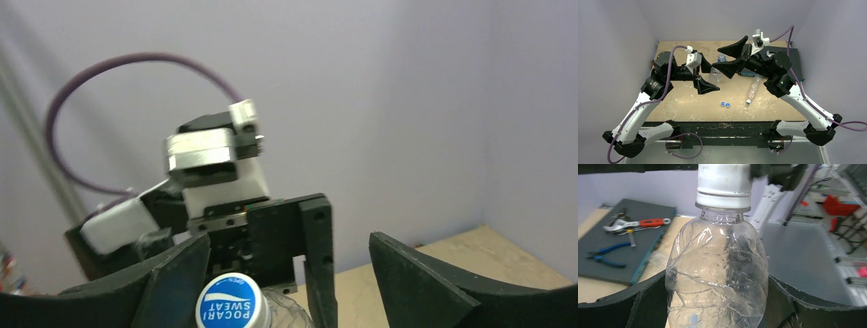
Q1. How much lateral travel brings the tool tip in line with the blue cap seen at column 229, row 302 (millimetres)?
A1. Left 25 millimetres

